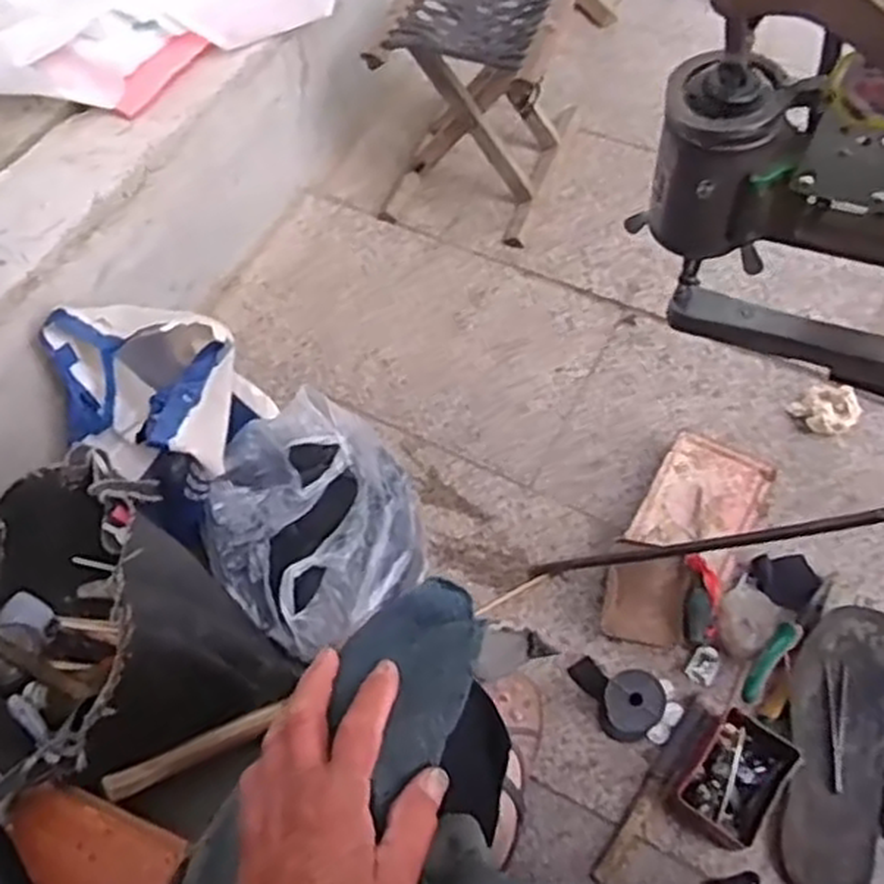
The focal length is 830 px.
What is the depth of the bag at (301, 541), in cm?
89.7
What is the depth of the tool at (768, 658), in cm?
88.1
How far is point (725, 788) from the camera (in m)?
0.816
